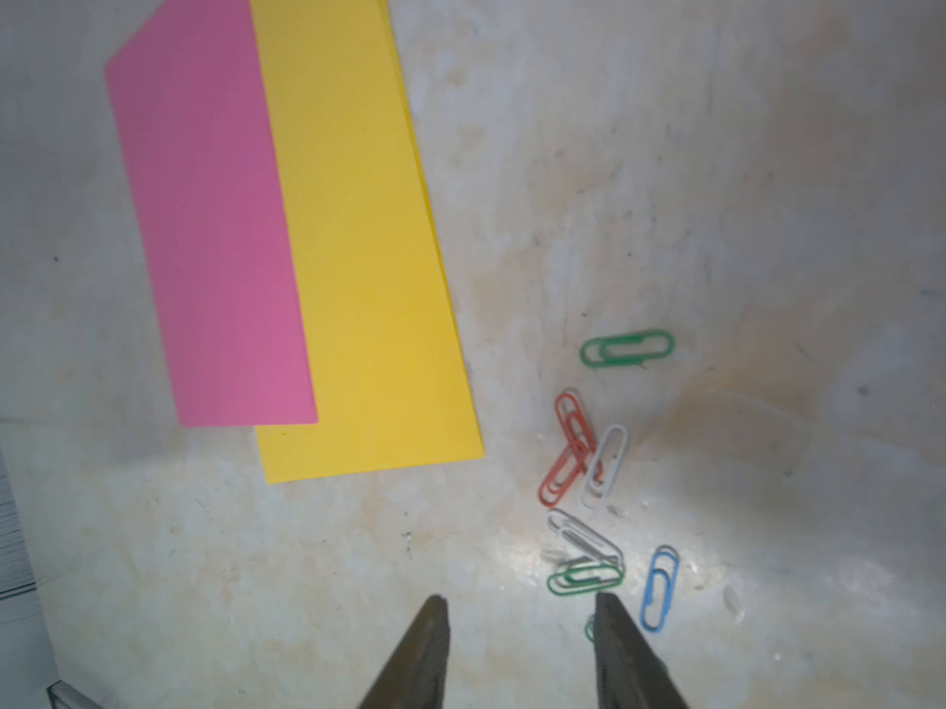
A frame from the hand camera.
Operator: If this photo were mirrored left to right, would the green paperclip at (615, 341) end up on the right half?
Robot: no
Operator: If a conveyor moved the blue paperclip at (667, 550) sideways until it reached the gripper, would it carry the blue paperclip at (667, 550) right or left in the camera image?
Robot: left
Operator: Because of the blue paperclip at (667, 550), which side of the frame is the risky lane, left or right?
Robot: right
